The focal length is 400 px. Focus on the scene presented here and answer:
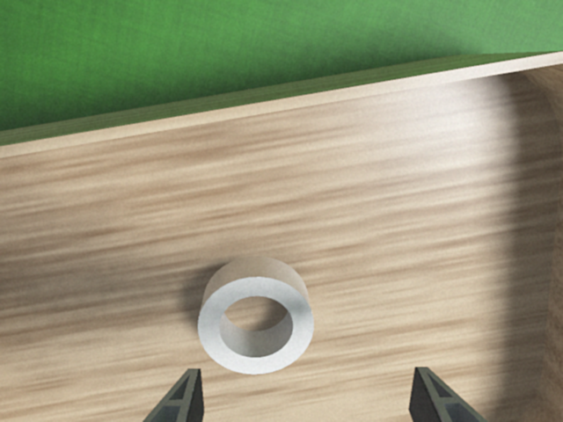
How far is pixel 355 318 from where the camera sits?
0.20 meters

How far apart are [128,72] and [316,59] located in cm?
7.3

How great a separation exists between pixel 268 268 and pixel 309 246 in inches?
0.88

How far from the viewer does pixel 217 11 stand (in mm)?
150

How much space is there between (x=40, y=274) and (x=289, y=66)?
14.2 cm

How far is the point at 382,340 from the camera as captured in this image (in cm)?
20.3

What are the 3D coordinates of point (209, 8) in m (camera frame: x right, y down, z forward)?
(-0.027, -0.075, 0.149)

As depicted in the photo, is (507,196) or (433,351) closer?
(507,196)

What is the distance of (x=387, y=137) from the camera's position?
0.17 m

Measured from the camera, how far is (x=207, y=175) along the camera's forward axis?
0.550 feet

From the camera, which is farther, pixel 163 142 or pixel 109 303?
pixel 109 303

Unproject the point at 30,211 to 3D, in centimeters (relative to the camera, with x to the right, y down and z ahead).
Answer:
(-10.5, 0.0, 16.8)

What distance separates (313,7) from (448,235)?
0.375 feet

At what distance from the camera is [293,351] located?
178mm

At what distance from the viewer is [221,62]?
0.511 ft

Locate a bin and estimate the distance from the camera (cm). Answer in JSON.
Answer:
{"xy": [319, 194], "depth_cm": 17.4}

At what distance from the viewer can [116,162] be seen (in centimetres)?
16.3

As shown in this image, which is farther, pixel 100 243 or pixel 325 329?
pixel 325 329
